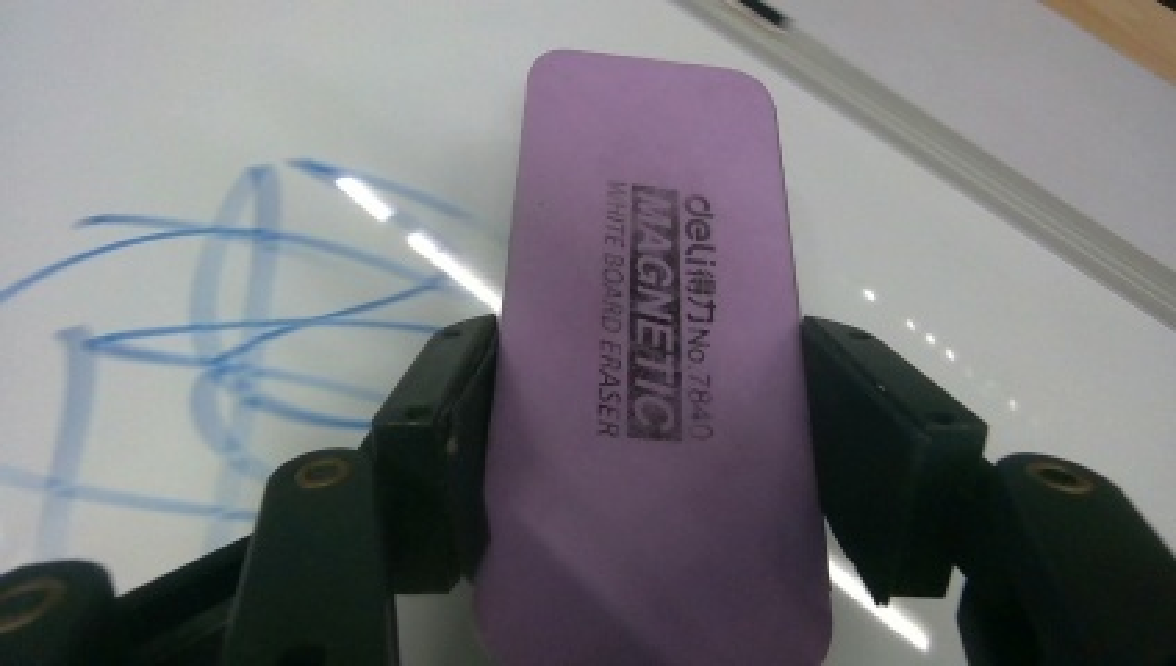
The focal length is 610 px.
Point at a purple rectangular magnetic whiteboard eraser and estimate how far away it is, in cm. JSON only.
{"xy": [655, 559], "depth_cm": 7.7}
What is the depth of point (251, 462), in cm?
10.5
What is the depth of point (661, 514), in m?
0.078
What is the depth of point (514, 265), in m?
0.087
